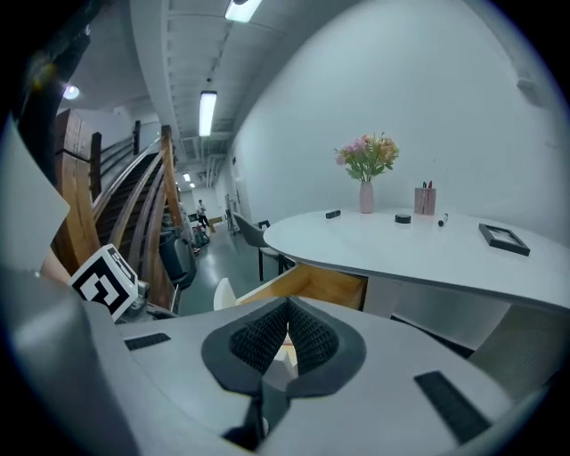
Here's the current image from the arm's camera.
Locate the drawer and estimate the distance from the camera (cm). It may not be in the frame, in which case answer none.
(312, 284), 49 cm
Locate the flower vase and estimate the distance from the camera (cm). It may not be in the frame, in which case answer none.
(367, 170), 47 cm
